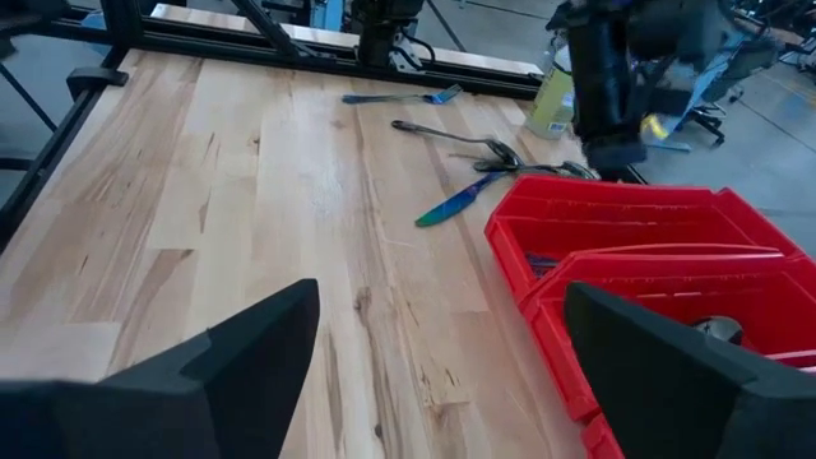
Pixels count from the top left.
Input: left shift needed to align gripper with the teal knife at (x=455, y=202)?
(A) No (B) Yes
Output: A
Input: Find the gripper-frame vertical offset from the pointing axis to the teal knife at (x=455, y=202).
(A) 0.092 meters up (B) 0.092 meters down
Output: B
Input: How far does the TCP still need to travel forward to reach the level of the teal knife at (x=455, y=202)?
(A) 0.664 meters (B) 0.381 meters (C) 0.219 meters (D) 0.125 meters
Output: B
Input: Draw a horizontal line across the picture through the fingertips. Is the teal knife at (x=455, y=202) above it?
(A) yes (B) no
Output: A
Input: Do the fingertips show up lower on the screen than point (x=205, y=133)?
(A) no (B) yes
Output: B
